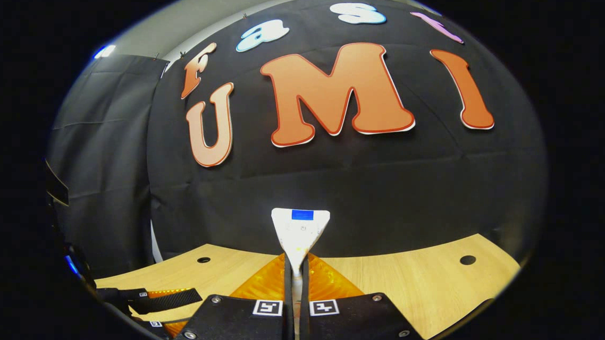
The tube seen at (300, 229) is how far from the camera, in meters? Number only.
0.132

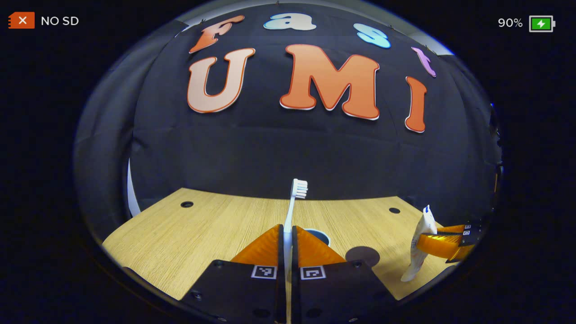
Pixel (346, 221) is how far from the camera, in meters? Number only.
0.452

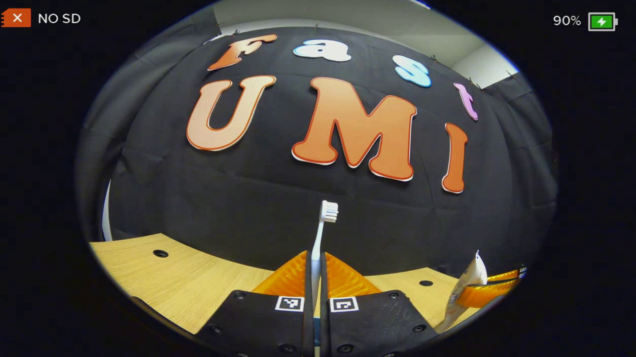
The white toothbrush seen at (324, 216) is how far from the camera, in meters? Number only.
0.159

